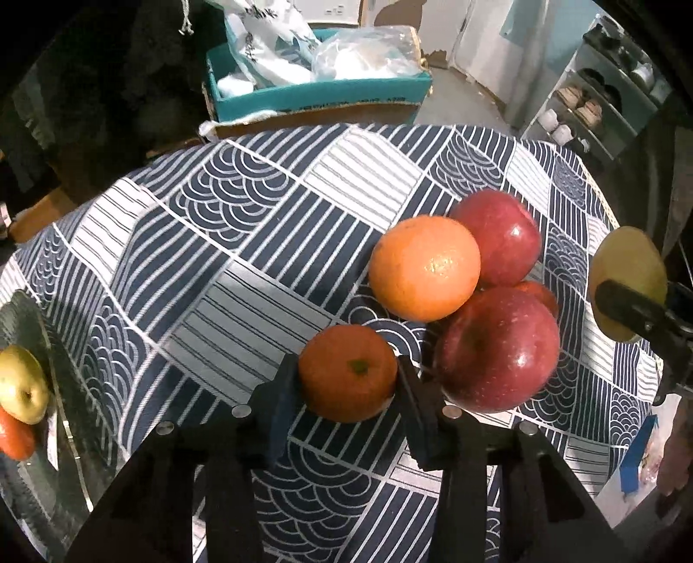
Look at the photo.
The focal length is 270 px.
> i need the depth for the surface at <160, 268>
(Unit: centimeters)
13.4
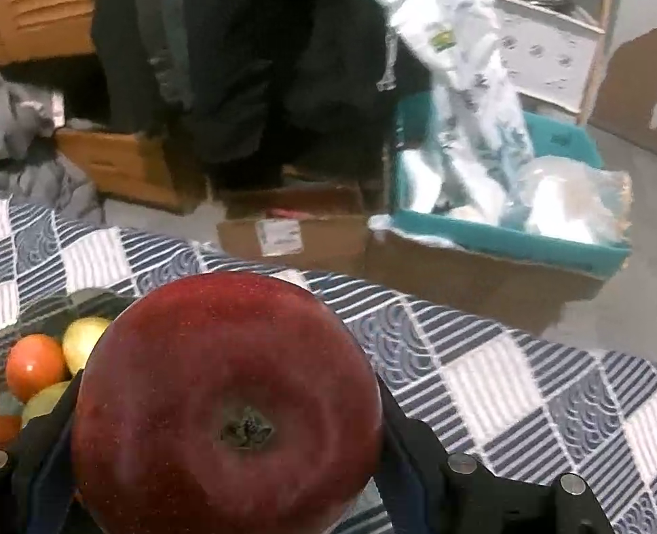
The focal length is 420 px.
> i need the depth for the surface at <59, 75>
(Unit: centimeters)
80.3
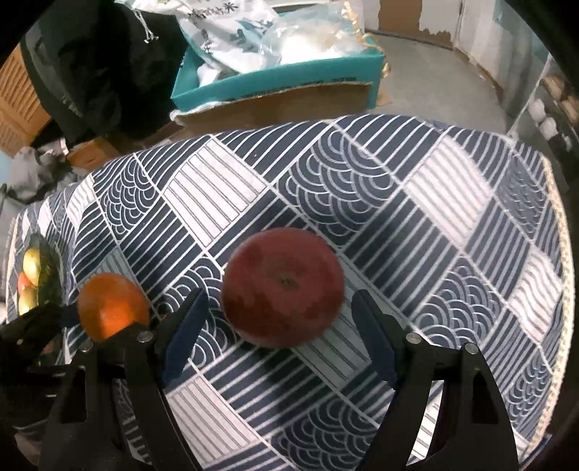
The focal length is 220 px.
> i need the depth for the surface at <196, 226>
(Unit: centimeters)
18.0
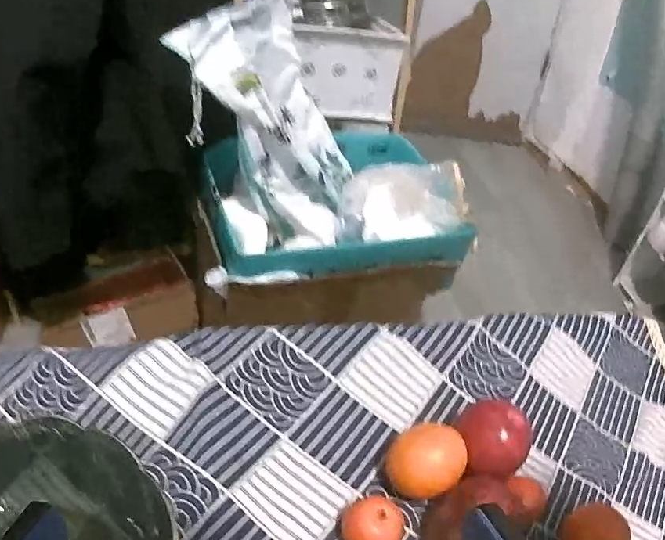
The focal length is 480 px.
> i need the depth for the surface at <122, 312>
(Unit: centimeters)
71.5
